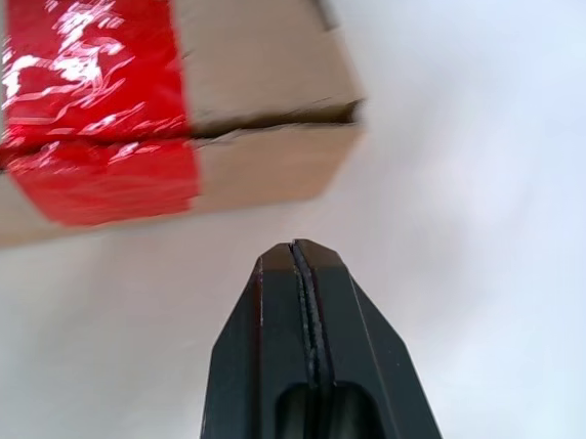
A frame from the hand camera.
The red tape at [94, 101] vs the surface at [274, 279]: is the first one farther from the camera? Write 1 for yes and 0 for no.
1

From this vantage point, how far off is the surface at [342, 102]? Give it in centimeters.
Approx. 11.6 cm.

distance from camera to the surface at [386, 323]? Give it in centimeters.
Approx. 6.8 cm.

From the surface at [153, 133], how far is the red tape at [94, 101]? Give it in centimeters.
Approx. 1.7 cm.

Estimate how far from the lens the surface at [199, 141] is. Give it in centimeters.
Approx. 10.6 cm.

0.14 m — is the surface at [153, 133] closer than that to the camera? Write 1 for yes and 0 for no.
1

